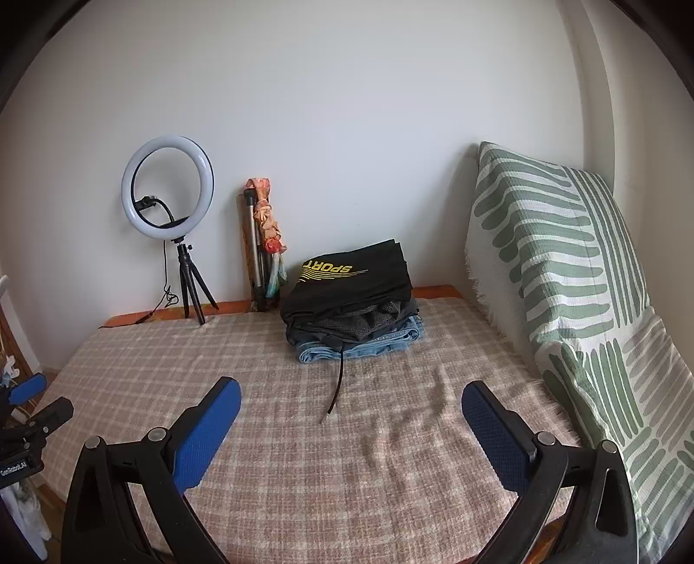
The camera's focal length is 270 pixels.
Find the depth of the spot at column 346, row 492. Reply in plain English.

That's 0.265 meters.

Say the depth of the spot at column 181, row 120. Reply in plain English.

0.464 meters from the camera.

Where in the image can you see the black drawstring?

column 338, row 387

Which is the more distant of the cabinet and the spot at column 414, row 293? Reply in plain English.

I can't tell, because I don't see any cabinet.

